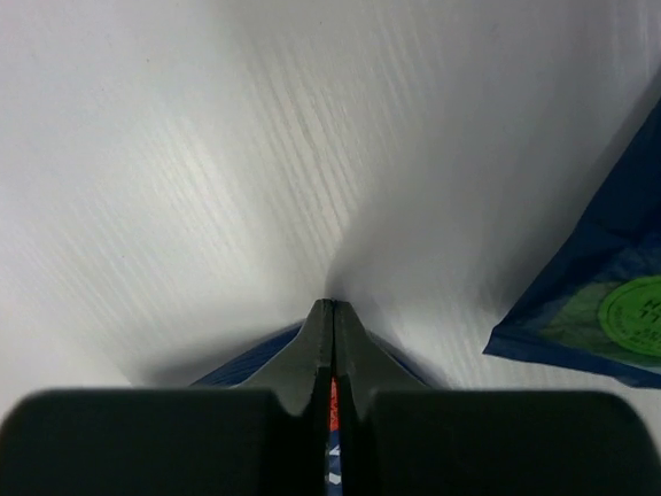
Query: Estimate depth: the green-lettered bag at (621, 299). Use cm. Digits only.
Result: 10.5
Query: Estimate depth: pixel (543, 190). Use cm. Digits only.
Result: 11.3
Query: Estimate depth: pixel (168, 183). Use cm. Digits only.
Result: 14.1
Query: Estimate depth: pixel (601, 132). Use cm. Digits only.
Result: 10.2
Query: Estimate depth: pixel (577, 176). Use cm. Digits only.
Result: 10.9
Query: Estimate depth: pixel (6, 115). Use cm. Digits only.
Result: 14.3
